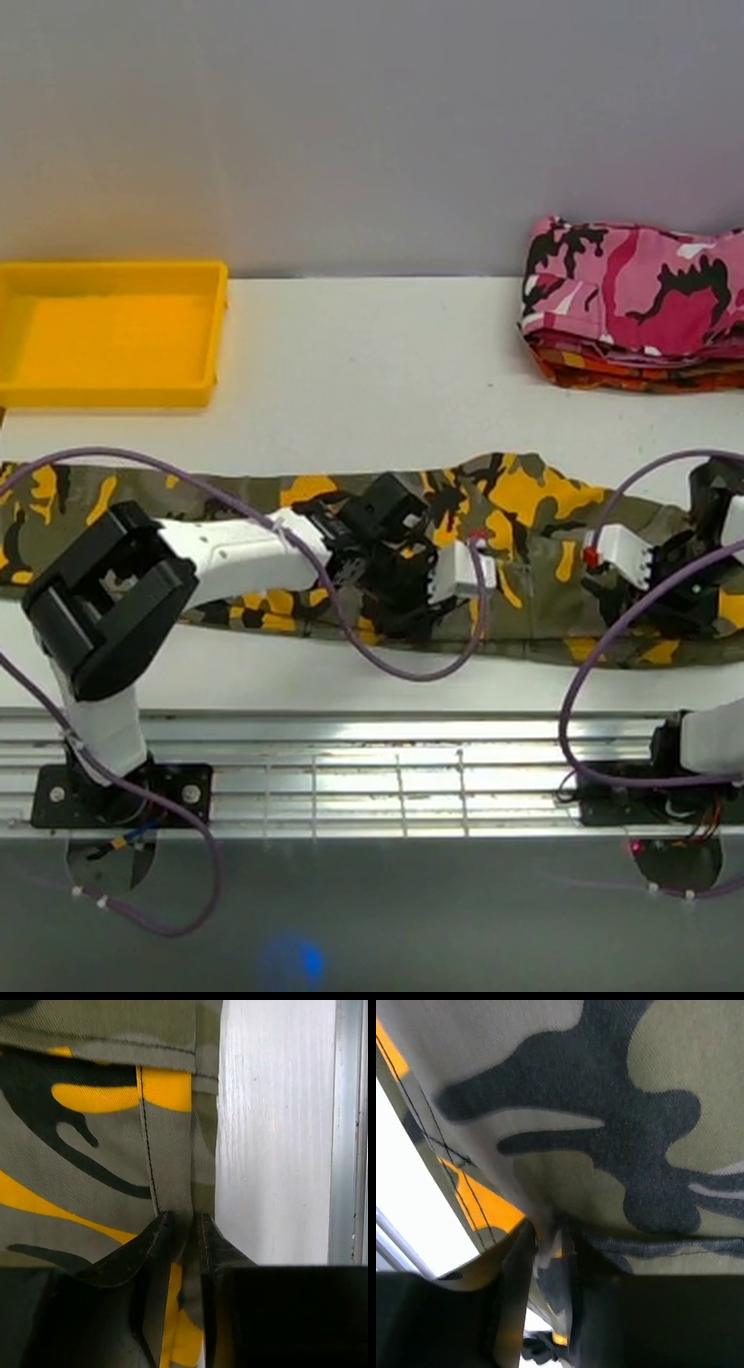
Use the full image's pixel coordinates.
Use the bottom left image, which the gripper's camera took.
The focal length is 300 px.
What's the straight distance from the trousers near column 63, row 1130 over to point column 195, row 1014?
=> They're about 3.0 in apart.
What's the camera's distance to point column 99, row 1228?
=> Depth: 5.6 in.
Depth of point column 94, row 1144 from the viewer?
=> The depth is 5.3 in.
